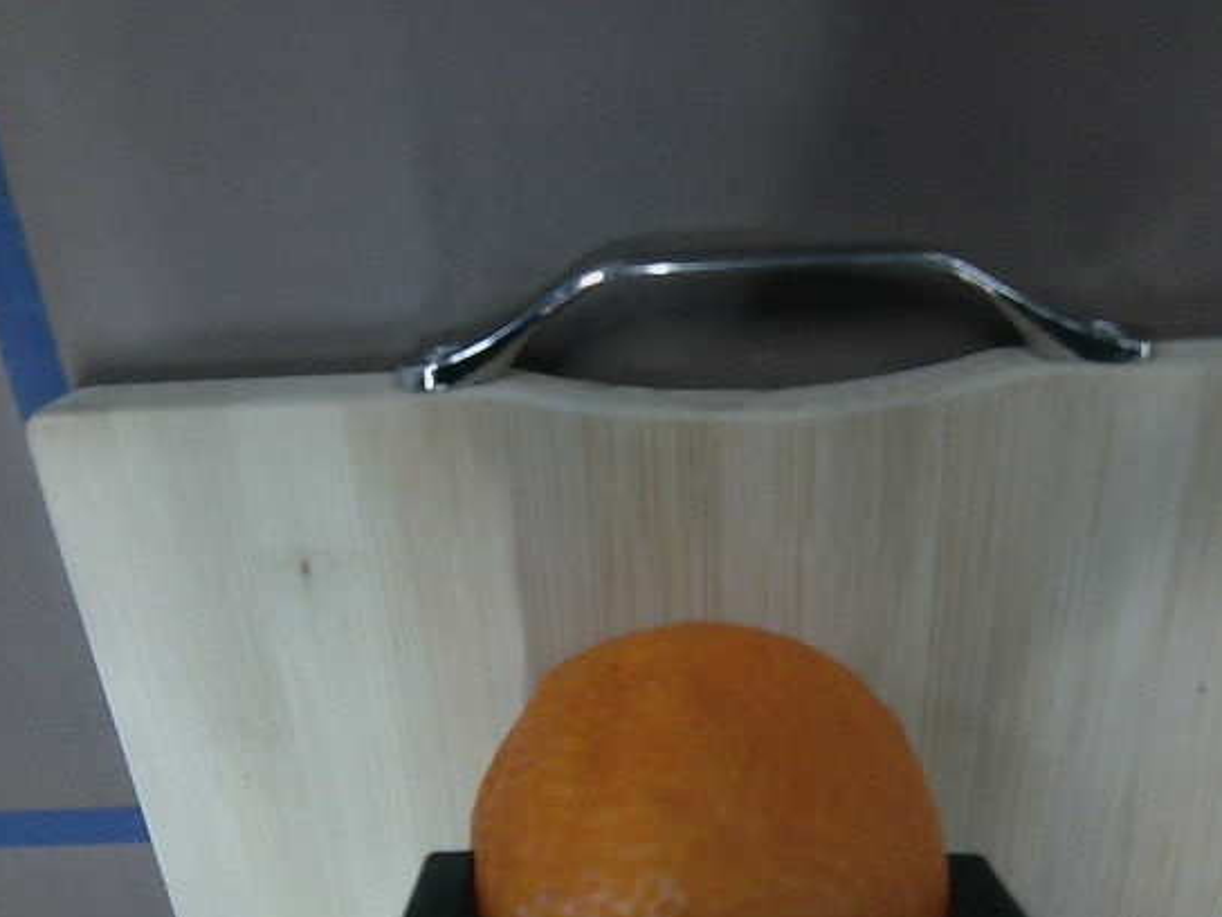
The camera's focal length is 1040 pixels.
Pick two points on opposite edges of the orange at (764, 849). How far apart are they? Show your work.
Real size ≈ 6.3 cm
Edges: (475, 849), (942, 849)
Apparent size = 942 − 475 = 467 px
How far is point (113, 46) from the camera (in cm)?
16.2
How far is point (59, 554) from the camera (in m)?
0.203
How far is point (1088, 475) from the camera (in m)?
0.170
